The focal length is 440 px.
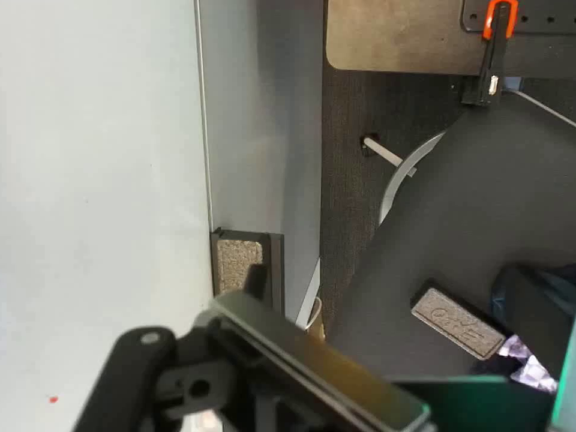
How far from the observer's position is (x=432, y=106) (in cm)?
124.4

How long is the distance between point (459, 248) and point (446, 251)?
0.66 inches

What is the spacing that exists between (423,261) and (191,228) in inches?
12.36

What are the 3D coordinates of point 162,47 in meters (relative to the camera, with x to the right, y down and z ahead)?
(-0.113, -0.154, 0.407)

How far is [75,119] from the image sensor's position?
307 mm

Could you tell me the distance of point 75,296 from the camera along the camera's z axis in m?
0.320

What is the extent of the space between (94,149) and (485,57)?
0.430m

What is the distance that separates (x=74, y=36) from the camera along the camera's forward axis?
301 mm

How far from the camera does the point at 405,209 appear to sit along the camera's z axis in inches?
23.47

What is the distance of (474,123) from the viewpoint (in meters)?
0.528

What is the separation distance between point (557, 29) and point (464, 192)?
0.682 feet

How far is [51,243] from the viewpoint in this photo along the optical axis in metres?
0.294

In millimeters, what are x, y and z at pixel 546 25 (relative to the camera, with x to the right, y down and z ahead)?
(288, -213, 481)

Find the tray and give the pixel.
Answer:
[278,270]

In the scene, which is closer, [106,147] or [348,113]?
[106,147]

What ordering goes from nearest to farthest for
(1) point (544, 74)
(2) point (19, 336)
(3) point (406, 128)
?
(2) point (19, 336)
(1) point (544, 74)
(3) point (406, 128)

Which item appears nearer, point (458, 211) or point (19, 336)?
point (19, 336)

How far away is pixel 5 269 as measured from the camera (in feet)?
0.861
